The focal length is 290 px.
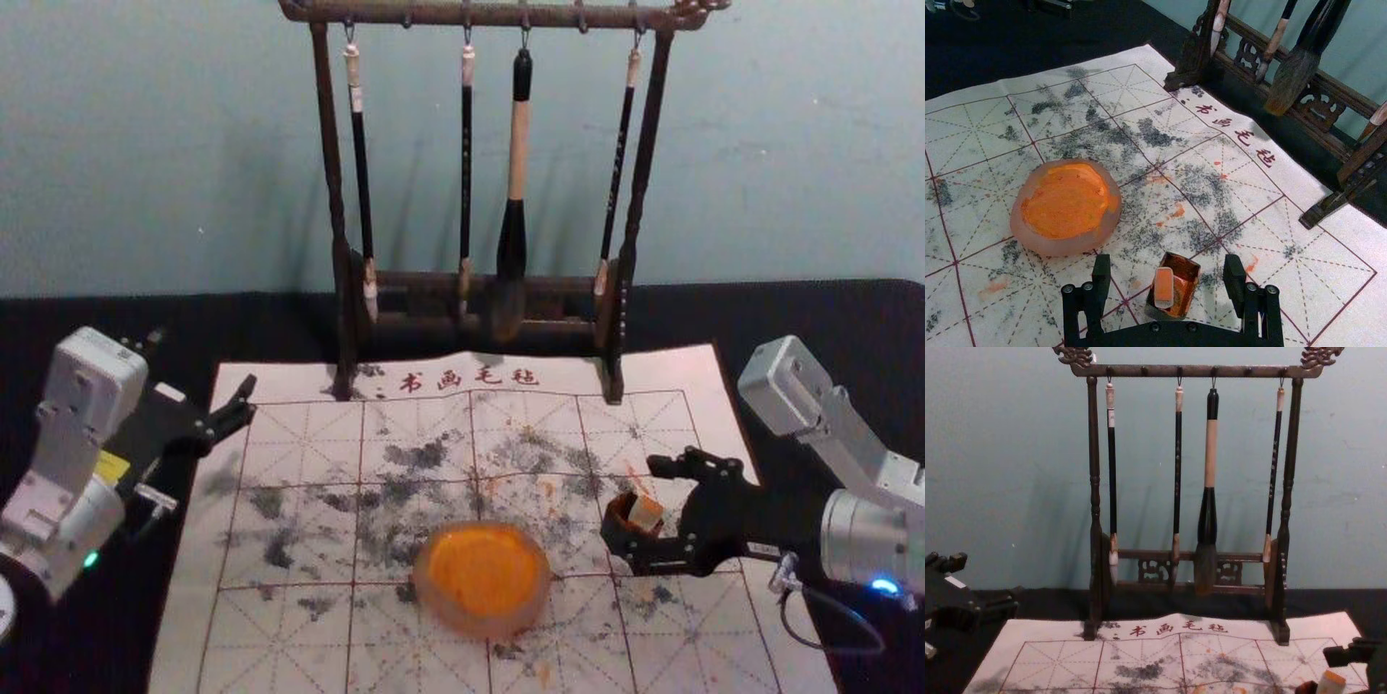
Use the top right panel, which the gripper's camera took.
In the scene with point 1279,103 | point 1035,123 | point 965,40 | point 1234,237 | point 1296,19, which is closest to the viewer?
point 1234,237

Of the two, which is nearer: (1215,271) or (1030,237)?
(1030,237)

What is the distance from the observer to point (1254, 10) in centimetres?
43.1

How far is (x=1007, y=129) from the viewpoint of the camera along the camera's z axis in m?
0.325

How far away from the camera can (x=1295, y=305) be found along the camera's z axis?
0.740ft

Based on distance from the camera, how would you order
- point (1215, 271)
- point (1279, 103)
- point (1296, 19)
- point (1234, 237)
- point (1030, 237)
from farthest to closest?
1. point (1296, 19)
2. point (1279, 103)
3. point (1234, 237)
4. point (1215, 271)
5. point (1030, 237)

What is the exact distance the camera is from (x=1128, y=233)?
0.255 m

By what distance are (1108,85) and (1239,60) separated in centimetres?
18.0

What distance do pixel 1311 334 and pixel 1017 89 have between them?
16.34 inches

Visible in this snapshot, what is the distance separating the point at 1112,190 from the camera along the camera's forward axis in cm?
25.5

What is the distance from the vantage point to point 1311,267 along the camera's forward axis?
0.814 feet

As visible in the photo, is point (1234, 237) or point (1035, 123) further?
point (1035, 123)

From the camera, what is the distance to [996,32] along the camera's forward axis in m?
0.468

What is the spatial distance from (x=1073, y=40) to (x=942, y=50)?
0.636ft

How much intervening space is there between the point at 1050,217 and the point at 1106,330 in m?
0.097

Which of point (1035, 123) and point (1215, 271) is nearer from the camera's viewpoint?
point (1215, 271)

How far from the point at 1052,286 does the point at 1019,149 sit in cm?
16.0

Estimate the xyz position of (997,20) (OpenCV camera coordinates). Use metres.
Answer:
(-0.276, -0.271, 0.496)

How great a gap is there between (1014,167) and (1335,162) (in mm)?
362

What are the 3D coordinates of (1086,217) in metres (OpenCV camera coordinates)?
(-0.055, 0.036, 0.232)

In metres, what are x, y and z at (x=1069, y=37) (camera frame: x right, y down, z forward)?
(-0.146, -0.232, 0.483)

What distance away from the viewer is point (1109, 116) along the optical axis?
0.360 metres

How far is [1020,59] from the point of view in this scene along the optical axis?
1.392 feet
